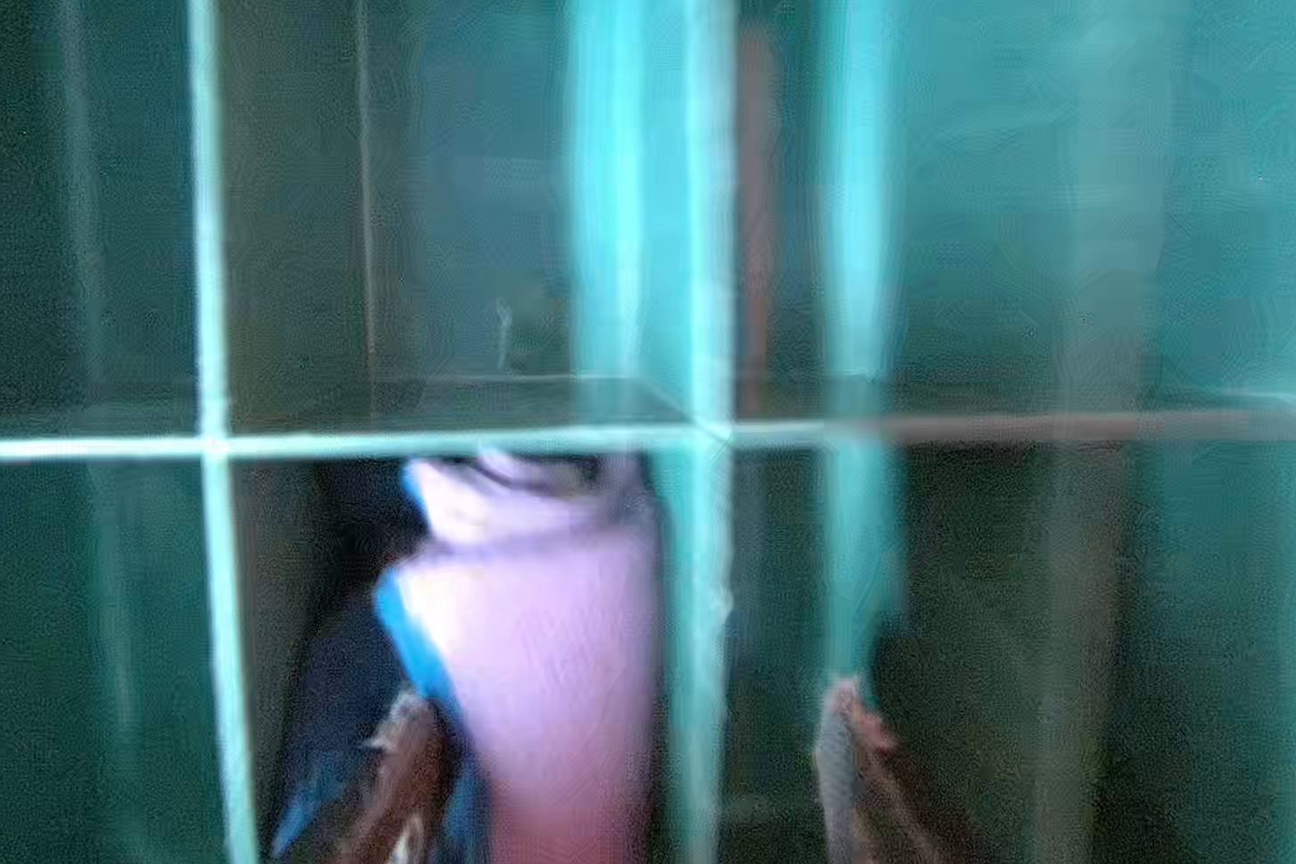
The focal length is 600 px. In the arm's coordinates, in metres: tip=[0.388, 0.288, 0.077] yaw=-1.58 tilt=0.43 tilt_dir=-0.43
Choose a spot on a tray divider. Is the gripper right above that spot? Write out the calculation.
Tray divider: at (695, 516)
Where the gripper would land: (626, 727)
Gap right in the picture ≈ 0.008 m
Gap up in the picture ≈ 0.034 m
Picture right, in the arm's axes = (cos(yaw), sin(yaw)) = (cos(-1.58), sin(-1.58)) = (-0.009, -1.000)
Picture up, in the arm's axes = (-sin(yaw), cos(yaw)) = (1.000, -0.009)
Move = gap right * picture right + gap up * picture up = 0.008 * (-0.009, -1.000) + 0.034 * (1.000, -0.009) = (0.034, -0.008) m
Target = tip + move = (0.388, 0.288) + (0.034, -0.008) = (0.422, 0.280) m
Length of the move = sqrt(0.034^2 + (-0.008)^2) = 0.035 m
Lined up (within 0.02 m)? 0.035 >= 0.02, so no
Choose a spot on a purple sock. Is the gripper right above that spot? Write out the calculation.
Purple sock: at (549, 607)
Where the gripper would land: (626, 727)
Gap right in the picture ≈ -0.012 m
Gap up in the picture ≈ 0.021 m
Picture right, in the arm's axes = (cos(yaw), sin(yaw)) = (cos(-1.58), sin(-1.58)) = (-0.009, -1.000)
Picture up, in the arm's axes = (-sin(yaw), cos(yaw)) = (1.000, -0.009)
Move = gap right * picture right + gap up * picture up = -0.012 * (-0.009, -1.000) + 0.021 * (1.000, -0.009) = (0.021, 0.012) m
Target = tip + move = (0.388, 0.288) + (0.021, 0.012) = (0.409, 0.300) m
Length of the move = sqrt(0.021^2 + 0.012^2) = 0.024 m
Lined up (within 0.02 m)? 0.024 >= 0.02, so no
